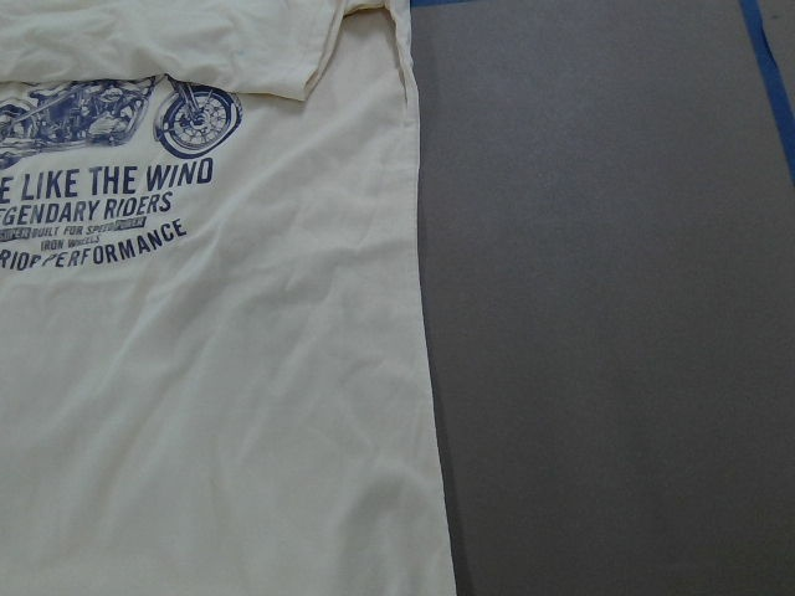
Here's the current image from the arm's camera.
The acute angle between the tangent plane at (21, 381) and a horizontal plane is 2°.
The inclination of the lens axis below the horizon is 70°.
